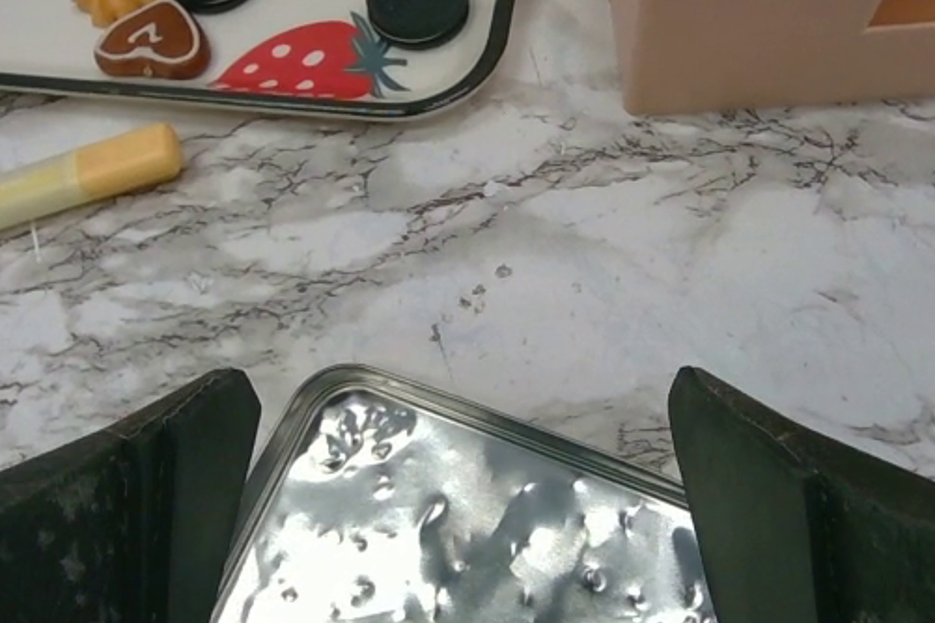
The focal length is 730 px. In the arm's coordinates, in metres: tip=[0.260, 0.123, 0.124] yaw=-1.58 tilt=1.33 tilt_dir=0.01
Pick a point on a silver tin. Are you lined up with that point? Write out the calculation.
Silver tin: at (450, 569)
Where the gripper would land if it went straight down: (501, 493)
Error right in the picture ≈ -0.018 m
Error up in the picture ≈ -0.023 m
Picture right, in the arm's axes = (cos(yaw), sin(yaw)) = (cos(-1.58), sin(-1.58)) = (-0.009, -1.000)
Picture up, in the arm's axes = (-sin(yaw), cos(yaw)) = (1.000, -0.009)
Move = error right * picture right + error up * picture up = -0.018 * (-0.009, -1.000) + (-0.023) * (1.000, -0.009) = (-0.023, 0.018) m
Goal = tip + move = (0.260, 0.123) + (-0.023, 0.018) = (0.237, 0.141) m
Length of the move = sqrt((-0.023)^2 + 0.018^2) = 0.029 m
Lined up (within 0.02 m)? 0.029 >= 0.02, so no
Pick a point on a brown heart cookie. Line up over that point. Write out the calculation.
Brown heart cookie: at (155, 41)
Where the gripper would land if it went straight down: (501, 493)
Error right in the picture ≈ -0.148 m
Error up in the picture ≈ 0.197 m
Picture right, in the arm's axes = (cos(yaw), sin(yaw)) = (cos(-1.58), sin(-1.58)) = (-0.009, -1.000)
Picture up, in the arm's axes = (-sin(yaw), cos(yaw)) = (1.000, -0.009)
Move = error right * picture right + error up * picture up = -0.148 * (-0.009, -1.000) + 0.197 * (1.000, -0.009) = (0.198, 0.146) m
Goal = tip + move = (0.260, 0.123) + (0.198, 0.146) = (0.458, 0.269) m
Length of the move = sqrt(0.198^2 + 0.146^2) = 0.246 m
Lined up to begin with (within 0.02 m)? 0.246 >= 0.02, so no
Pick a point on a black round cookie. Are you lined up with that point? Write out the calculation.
Black round cookie: at (417, 0)
Where the gripper would land if it went straight down: (501, 493)
Error right in the picture ≈ -0.031 m
Error up in the picture ≈ 0.209 m
Picture right, in the arm's axes = (cos(yaw), sin(yaw)) = (cos(-1.58), sin(-1.58)) = (-0.009, -1.000)
Picture up, in the arm's axes = (-sin(yaw), cos(yaw)) = (1.000, -0.009)
Move = error right * picture right + error up * picture up = -0.031 * (-0.009, -1.000) + 0.209 * (1.000, -0.009) = (0.209, 0.029) m
Goal = tip + move = (0.260, 0.123) + (0.209, 0.029) = (0.469, 0.152) m
Length of the move = sqrt(0.209^2 + 0.029^2) = 0.211 m
Lined up (within 0.02 m)? 0.211 >= 0.02, so no
